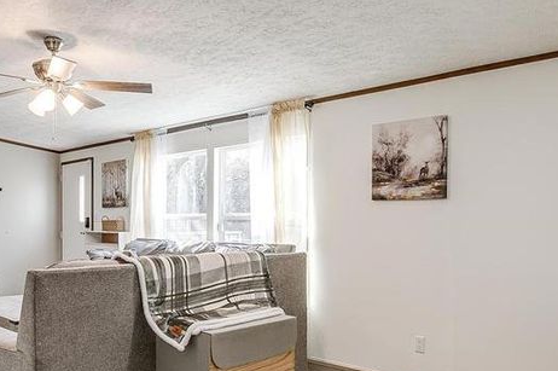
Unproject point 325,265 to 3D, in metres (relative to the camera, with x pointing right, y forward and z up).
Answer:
(0.39, 4.50, -0.70)

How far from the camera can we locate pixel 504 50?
3.51 meters

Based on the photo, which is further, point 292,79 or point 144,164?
point 144,164

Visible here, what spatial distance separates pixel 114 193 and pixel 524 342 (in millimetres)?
5112

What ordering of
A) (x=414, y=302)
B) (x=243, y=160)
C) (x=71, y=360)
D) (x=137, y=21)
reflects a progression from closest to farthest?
(x=71, y=360) < (x=137, y=21) < (x=414, y=302) < (x=243, y=160)

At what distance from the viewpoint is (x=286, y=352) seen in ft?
7.92

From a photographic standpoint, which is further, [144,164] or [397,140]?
[144,164]

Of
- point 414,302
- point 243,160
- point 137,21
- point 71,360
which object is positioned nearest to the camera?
point 71,360

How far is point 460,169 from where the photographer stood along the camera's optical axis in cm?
386

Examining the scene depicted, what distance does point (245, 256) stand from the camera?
2.82 metres

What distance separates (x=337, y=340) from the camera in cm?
439

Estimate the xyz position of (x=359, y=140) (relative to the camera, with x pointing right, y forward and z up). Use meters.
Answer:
(0.64, 4.39, 0.36)

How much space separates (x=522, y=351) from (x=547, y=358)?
149 mm

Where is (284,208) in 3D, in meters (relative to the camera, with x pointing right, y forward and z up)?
(0.03, 4.64, -0.22)

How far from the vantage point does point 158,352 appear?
7.30 feet

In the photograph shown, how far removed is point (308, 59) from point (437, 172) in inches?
49.4

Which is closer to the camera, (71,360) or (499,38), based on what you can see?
(71,360)

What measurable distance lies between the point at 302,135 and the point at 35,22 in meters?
2.34

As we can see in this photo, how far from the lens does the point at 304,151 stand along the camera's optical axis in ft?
15.2

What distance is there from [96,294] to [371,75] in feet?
9.06

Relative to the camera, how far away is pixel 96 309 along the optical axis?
2074 millimetres

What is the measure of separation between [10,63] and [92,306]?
8.84 ft

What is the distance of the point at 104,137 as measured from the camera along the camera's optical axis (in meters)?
6.66
